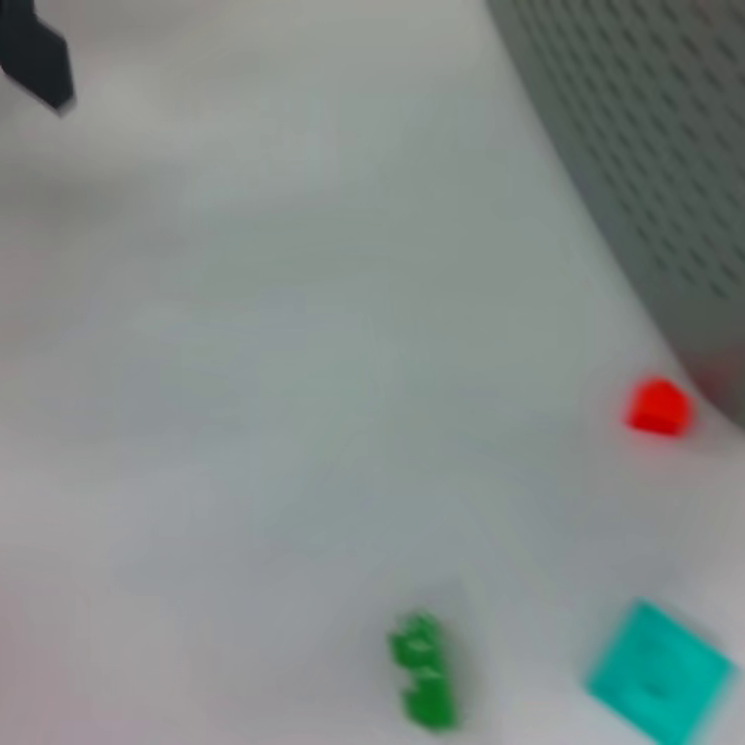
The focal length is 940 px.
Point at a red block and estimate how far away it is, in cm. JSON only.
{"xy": [657, 407], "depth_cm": 30.9}
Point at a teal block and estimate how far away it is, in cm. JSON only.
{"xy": [657, 672], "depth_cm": 28.7}
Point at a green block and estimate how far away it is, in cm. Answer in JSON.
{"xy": [421, 689], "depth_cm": 28.9}
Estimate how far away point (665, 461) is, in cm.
31.7
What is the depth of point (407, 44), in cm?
38.3
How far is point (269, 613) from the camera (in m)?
0.303
